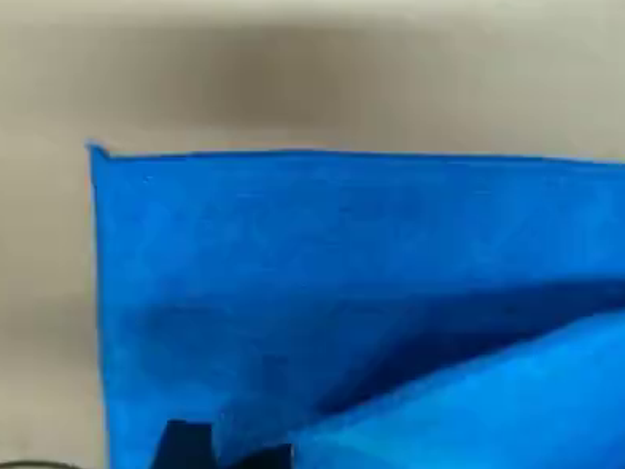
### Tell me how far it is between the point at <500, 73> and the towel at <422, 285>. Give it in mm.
74 mm.

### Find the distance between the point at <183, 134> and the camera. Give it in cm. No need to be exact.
20 cm.

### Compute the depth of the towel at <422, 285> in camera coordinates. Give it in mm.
219 mm.

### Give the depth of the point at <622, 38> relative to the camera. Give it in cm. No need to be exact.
19 cm.

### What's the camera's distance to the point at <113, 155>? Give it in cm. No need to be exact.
21 cm.

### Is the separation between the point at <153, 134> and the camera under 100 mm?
No.

